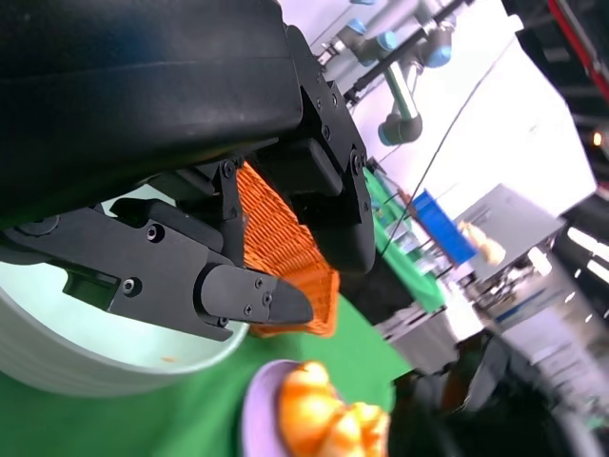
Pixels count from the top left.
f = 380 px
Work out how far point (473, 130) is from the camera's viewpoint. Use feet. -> Maybe 6.2 feet.
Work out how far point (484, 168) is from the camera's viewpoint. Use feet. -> Maybe 6.5 feet.
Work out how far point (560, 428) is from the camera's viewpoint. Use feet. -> Maybe 0.8 feet.
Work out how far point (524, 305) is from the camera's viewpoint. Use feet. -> Maybe 16.9 feet.
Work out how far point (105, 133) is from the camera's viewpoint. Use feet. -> Maybe 0.2 feet.
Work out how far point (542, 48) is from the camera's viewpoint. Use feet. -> Maybe 12.1 feet.
